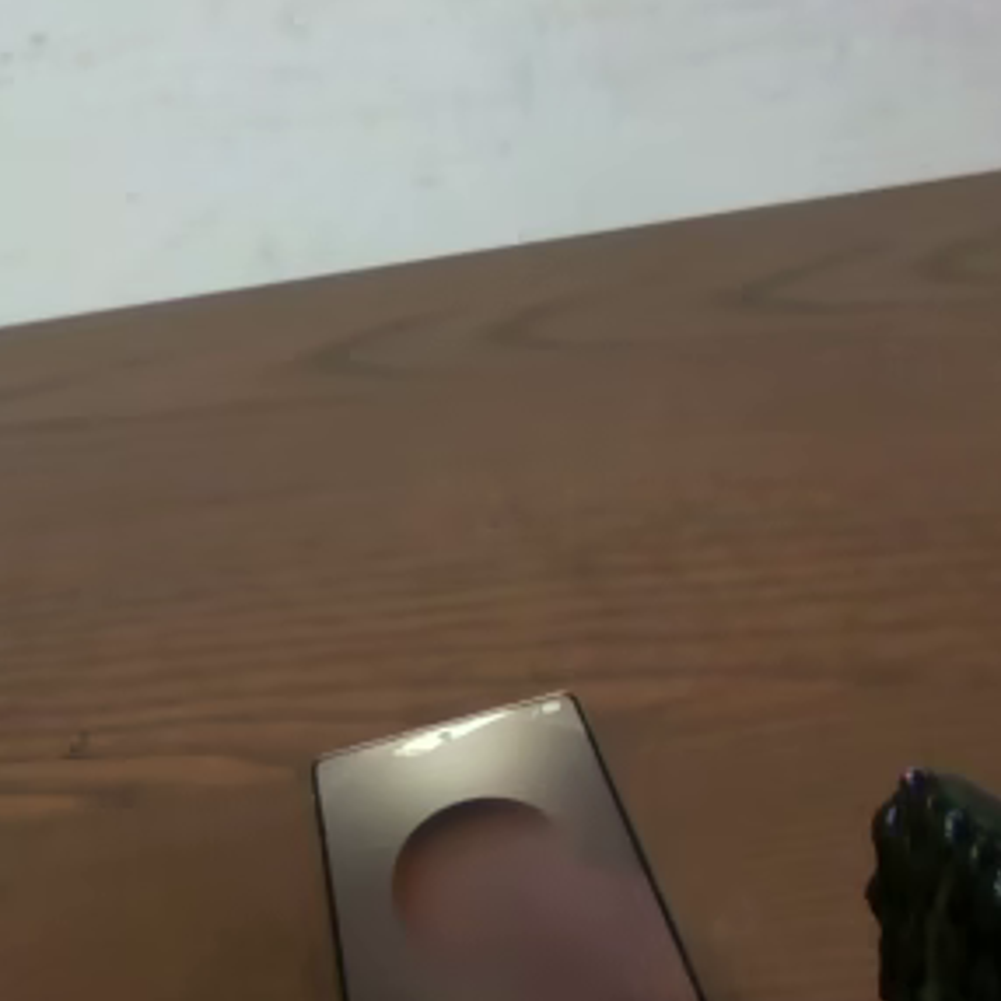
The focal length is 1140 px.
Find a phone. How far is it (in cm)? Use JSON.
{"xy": [512, 957], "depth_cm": 25.1}
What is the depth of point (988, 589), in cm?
34.0
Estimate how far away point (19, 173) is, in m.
0.583
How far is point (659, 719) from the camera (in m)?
0.317
